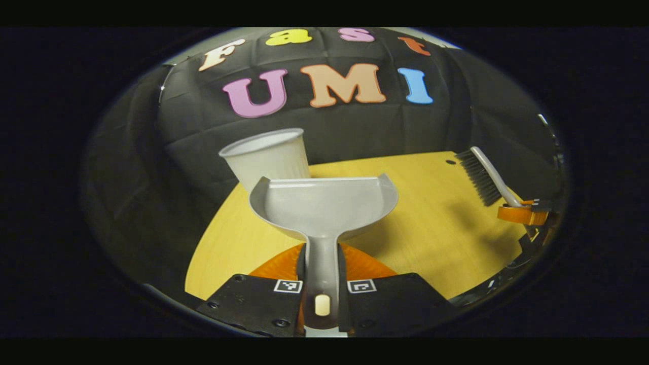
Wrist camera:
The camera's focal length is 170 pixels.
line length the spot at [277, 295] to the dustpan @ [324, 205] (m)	0.159
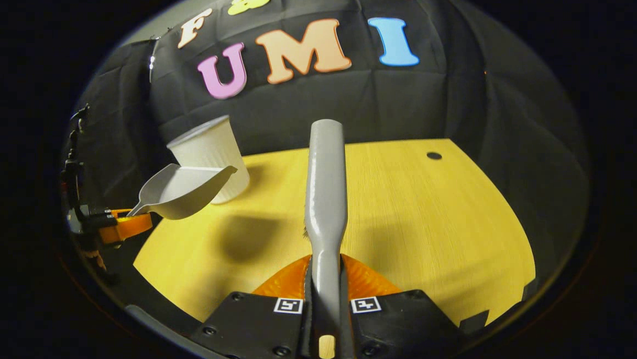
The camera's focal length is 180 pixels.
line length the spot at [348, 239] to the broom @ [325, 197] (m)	0.188
